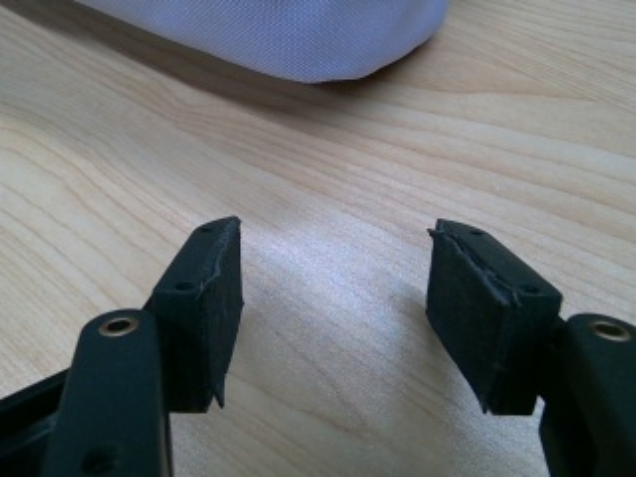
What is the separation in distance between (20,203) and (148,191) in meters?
0.040

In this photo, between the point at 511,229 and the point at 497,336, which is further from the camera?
the point at 511,229

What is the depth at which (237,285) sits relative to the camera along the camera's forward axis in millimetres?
96

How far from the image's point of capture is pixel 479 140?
142mm

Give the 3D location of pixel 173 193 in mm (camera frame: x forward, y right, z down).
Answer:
(132, -45, -14)

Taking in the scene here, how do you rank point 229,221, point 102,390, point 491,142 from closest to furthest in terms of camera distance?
point 102,390 → point 229,221 → point 491,142

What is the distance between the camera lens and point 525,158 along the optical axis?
0.138 m

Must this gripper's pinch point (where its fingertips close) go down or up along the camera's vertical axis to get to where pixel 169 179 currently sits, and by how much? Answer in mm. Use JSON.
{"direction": "up", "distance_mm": 25}

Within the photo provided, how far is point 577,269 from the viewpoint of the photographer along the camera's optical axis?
0.118 m

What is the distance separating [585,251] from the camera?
0.121 m

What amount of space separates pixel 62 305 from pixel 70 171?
0.048 meters

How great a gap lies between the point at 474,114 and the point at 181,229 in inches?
4.08

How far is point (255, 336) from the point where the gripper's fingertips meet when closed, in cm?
2.8

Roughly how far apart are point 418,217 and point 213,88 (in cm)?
8.9

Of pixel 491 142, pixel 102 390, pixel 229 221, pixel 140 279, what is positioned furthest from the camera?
pixel 491 142

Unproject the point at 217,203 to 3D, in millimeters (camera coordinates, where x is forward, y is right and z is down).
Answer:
(130, -30, -11)

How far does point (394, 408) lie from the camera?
10.0cm

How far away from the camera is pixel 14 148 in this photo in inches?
5.62

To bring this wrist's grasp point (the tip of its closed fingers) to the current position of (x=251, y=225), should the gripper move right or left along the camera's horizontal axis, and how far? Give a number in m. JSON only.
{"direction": "left", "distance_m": 0.024}

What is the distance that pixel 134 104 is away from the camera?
6.02 inches

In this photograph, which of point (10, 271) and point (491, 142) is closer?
point (10, 271)

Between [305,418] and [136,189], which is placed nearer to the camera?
[305,418]

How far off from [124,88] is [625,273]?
17.2cm

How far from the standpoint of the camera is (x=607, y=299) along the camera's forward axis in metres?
0.114

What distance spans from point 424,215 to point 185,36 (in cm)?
8.6

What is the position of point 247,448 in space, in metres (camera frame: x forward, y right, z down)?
(0.095, -0.016, 0.047)

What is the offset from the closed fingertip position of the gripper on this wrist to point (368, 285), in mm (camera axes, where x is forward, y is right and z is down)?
(3, 9, 6)
